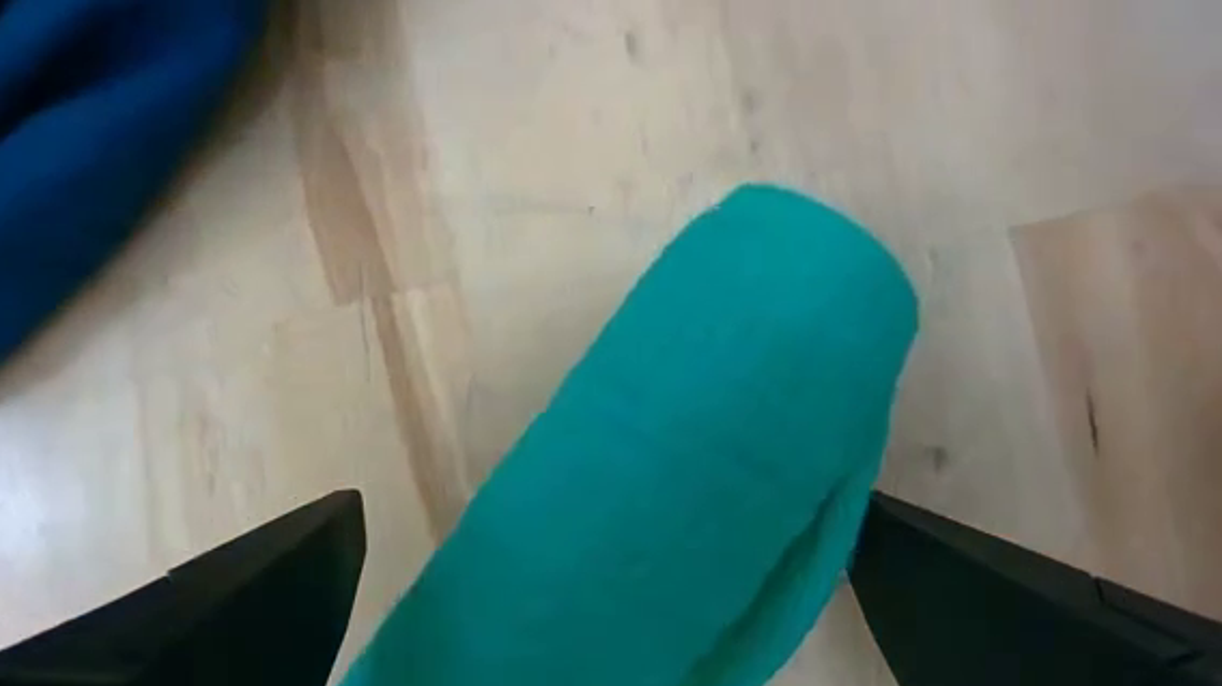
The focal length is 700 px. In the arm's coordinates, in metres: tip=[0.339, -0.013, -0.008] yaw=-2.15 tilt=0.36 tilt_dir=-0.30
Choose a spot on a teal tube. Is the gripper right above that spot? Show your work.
Teal tube: at (646, 517)
Spot straight below the gripper: (608, 515)
Error right in the picture ≈ 0.006 m
Error up in the picture ≈ 0.002 m
Picture right, in the arm's axes = (cos(yaw), sin(yaw)) = (cos(-2.15), sin(-2.15)) = (-0.547, -0.837)
Picture up, in the arm's axes = (-sin(yaw), cos(yaw)) = (0.837, -0.547)
Move = error right × picture right + error up × picture up = 0.006 × (-0.547, -0.837) + 0.002 × (0.837, -0.547) = (-0.002, -0.006) m
New position = tip + move = (0.339, -0.013) + (-0.002, -0.006) = (0.337, -0.019) m
Length of the move = √((-0.002)² + (-0.006)²) = 0.006 m
Lined up (within 0.02 m)? 0.006 < 0.02, so yes
